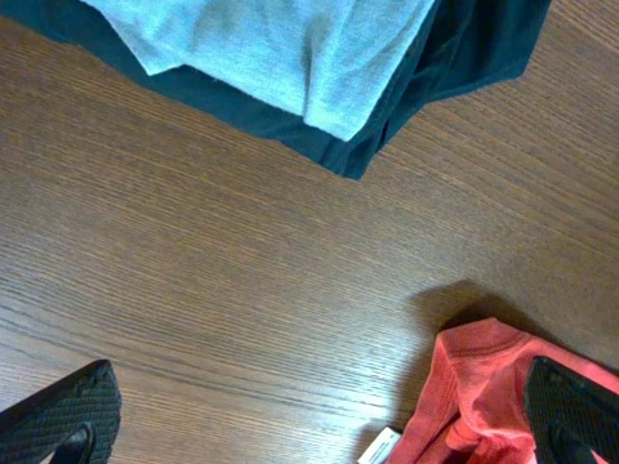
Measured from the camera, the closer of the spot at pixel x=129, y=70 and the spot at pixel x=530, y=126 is the spot at pixel x=129, y=70.
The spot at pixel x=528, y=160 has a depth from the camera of 0.235 m.
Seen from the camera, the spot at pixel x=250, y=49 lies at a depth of 0.137 m.
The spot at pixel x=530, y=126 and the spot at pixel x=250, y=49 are 0.170 m apart.
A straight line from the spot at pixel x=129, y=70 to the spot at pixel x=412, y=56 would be 0.115 m long.
